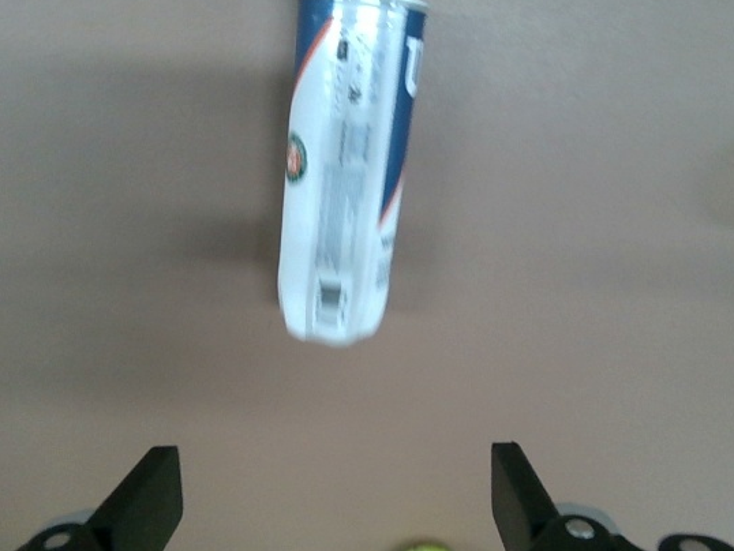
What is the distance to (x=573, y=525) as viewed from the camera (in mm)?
106

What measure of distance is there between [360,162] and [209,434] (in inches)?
11.25

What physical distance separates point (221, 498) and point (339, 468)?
0.372 feet

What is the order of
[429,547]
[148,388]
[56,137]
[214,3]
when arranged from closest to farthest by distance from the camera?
1. [214,3]
2. [56,137]
3. [148,388]
4. [429,547]

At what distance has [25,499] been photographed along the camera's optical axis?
0.488 metres

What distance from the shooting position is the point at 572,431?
0.450 metres

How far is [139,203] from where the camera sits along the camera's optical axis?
374 millimetres

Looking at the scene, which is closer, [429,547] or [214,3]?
[214,3]

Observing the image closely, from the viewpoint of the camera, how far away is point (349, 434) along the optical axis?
0.454 m

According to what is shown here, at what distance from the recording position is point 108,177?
366mm

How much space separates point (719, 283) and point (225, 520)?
0.466m

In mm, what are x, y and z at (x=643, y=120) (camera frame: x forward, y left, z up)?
(346, -185, 104)

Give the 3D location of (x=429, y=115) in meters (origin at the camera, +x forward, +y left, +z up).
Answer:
(0.347, -0.041, 0.107)

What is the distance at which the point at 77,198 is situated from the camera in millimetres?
373

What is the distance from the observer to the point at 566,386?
43.1 centimetres

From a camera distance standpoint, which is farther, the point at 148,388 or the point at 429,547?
the point at 429,547

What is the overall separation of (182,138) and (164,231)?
0.070 m

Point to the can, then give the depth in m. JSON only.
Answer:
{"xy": [344, 162], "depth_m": 0.298}
